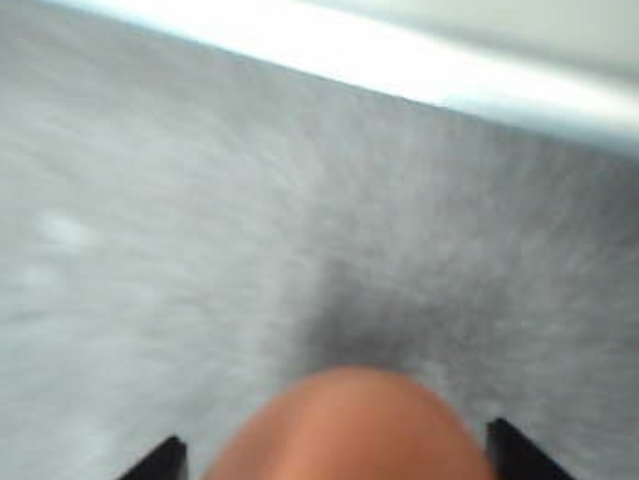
The estimated depth of the spot at pixel (493, 124) from the camera is 163 millimeters.
The spot at pixel (388, 52) and the spot at pixel (129, 111) differ in depth, and the closer of them is the spot at pixel (388, 52).
Subtracting the depth of the spot at pixel (369, 21) from that of the spot at pixel (89, 168) gives 35 millimeters.
